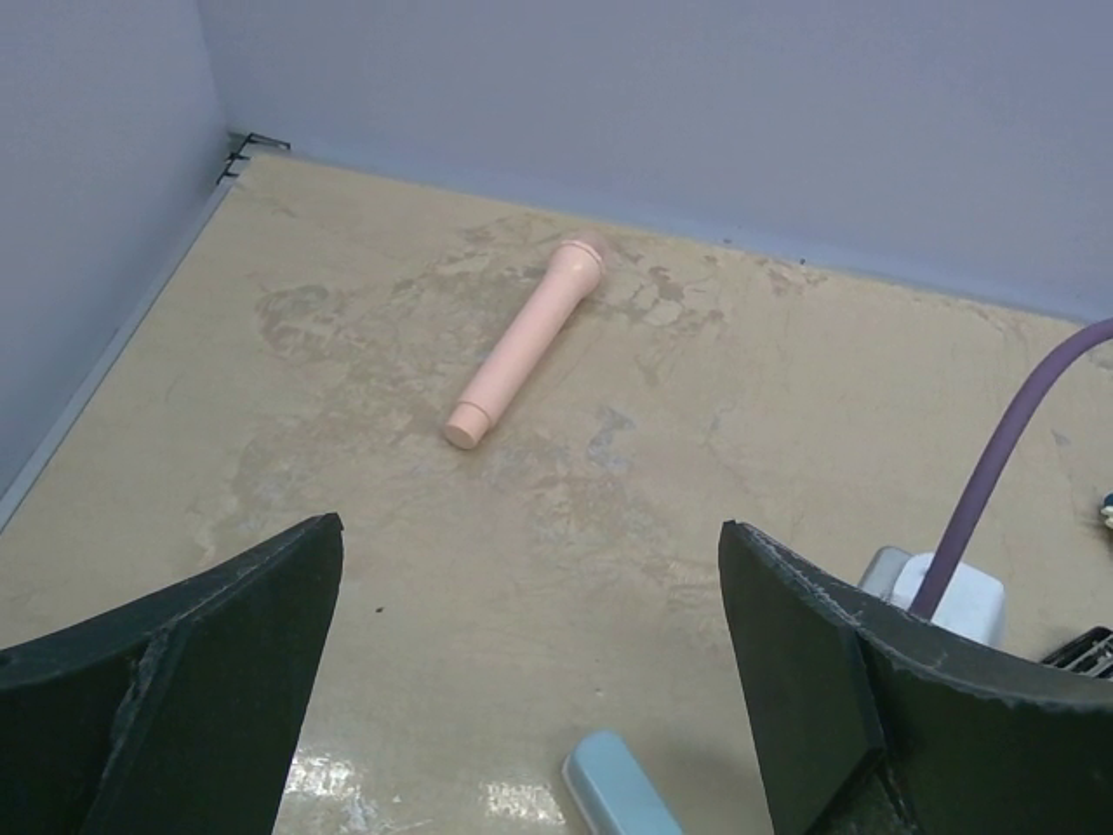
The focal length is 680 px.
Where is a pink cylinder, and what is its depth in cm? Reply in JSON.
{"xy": [574, 273], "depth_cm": 54.9}
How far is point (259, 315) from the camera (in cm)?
51.0
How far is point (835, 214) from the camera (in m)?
0.673
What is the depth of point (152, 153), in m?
0.540
